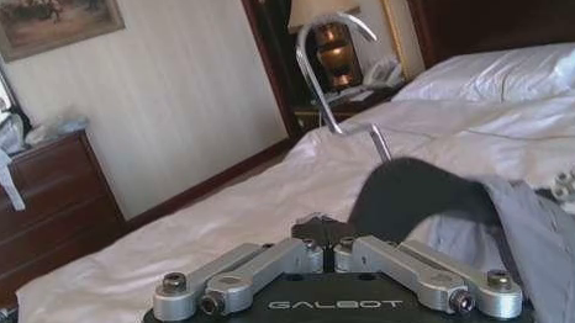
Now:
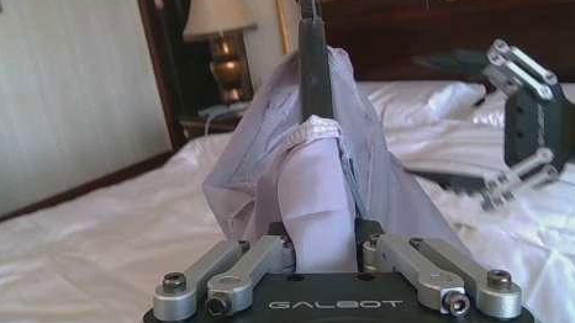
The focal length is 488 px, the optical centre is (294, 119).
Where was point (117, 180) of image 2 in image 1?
[241, 171]
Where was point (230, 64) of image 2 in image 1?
[336, 50]
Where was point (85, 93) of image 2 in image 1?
[204, 92]
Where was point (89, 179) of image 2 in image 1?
[216, 172]
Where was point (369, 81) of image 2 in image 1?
[486, 52]
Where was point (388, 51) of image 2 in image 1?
[502, 17]
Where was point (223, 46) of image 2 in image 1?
[328, 33]
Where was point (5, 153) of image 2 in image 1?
[143, 155]
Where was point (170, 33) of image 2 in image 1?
[275, 26]
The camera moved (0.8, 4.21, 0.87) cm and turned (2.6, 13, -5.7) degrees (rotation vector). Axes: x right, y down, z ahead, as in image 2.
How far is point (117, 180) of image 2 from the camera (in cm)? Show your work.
Match in image 1: (241, 171)
Lens distortion: small
With the camera's turn undone = (241, 171) rotated by (-2.6, -13, 5.7) degrees = (117, 185)
Shift in y = 185 - 180 = 5 px, too small to triangulate
Depth by eye ≈ 384.1 cm
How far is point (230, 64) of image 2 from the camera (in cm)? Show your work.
Match in image 1: (336, 50)
Lens distortion: small
With the camera's turn undone = (336, 50) rotated by (-2.6, -13, 5.7) degrees = (231, 71)
Shift in y = 71 - 64 = 7 px, too small to triangulate
Depth by eye ≈ 284.8 cm
